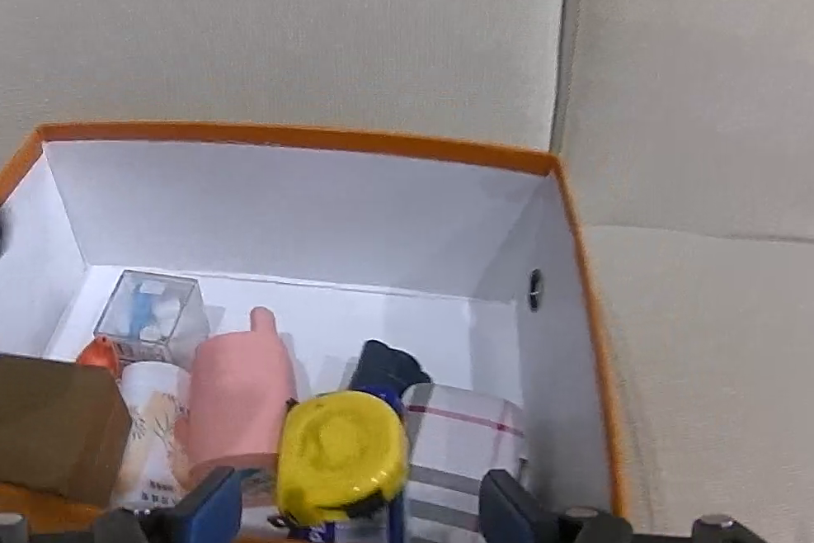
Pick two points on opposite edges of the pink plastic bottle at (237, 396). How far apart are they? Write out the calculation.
Actual span ≈ 5.1 cm
Endpoints: (187, 396), (296, 396)
Span in the image = 296 - 187 = 109 px
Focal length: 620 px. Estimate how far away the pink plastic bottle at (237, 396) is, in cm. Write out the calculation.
Distance = focal length * actual span / span in the image = 620 * 5.1 / 109 = 29.0 cm
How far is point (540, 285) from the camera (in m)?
0.32
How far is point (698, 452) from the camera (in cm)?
32.2
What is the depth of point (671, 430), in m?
0.33
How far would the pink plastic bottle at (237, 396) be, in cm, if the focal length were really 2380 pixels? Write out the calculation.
Distance = focal length * actual span / span in the image = 2380 * 5.1 / 109 = 111.4 cm
